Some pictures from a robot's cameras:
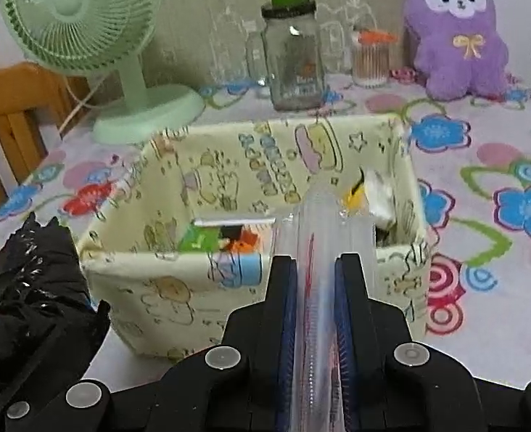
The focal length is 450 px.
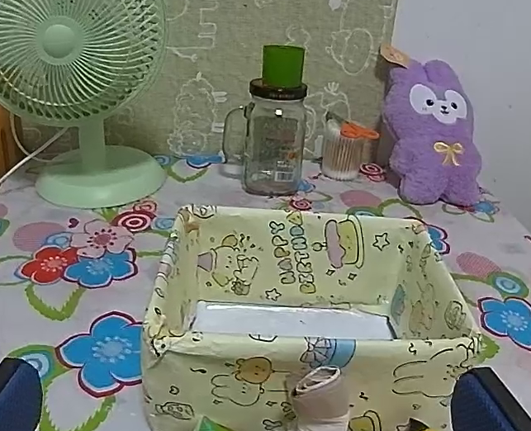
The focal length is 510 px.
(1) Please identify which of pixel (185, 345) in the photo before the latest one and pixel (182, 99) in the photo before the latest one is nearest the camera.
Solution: Pixel (185, 345) in the photo before the latest one is nearer the lens.
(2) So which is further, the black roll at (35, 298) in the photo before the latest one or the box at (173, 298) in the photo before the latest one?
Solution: The box is farther.
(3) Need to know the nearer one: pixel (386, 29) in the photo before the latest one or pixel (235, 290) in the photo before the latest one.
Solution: Looks like pixel (235, 290) in the photo before the latest one.
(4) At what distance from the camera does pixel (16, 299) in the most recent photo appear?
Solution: Around 414 millimetres.
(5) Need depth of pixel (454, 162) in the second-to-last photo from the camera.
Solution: The depth is 422 millimetres.
